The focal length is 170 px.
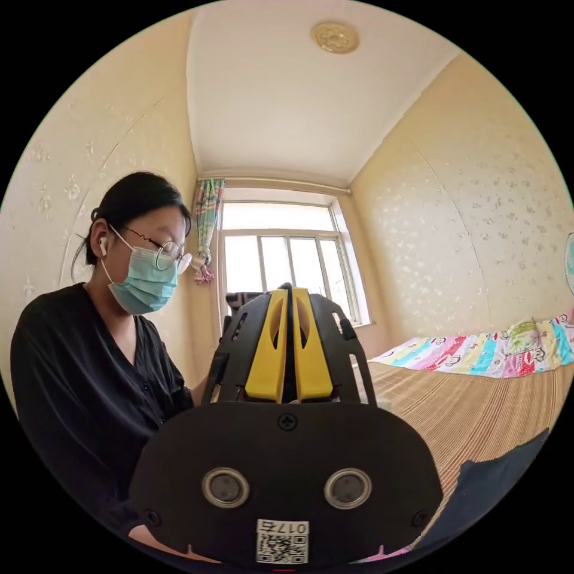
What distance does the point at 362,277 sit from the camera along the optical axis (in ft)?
7.859

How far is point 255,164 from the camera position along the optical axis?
229.0 centimetres

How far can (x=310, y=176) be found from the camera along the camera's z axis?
263.2cm

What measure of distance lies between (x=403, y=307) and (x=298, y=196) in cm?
248.4

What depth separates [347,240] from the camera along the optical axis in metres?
2.635

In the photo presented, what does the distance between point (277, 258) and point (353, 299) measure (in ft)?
4.359

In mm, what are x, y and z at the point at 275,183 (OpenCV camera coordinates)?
(-176, -1874, 2508)

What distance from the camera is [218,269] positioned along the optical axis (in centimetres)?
216.8

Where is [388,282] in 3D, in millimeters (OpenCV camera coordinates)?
(1495, -158, 2181)

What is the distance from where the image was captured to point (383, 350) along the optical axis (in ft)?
6.866

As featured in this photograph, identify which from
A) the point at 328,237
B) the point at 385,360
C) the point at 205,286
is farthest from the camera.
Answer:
the point at 328,237

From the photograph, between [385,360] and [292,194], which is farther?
[292,194]

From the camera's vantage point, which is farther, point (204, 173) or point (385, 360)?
point (204, 173)

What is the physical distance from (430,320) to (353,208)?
2287 mm

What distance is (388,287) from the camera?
2.204 m

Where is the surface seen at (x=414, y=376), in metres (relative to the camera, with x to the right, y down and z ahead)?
(0.871, 0.568, 0.864)

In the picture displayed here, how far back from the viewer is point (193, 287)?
1977mm

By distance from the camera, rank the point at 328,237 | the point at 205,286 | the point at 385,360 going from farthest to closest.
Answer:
the point at 328,237, the point at 205,286, the point at 385,360

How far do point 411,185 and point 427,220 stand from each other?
541mm

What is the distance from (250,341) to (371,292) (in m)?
2.620

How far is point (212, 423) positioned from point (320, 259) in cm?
270.8

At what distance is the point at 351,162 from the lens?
2248 millimetres
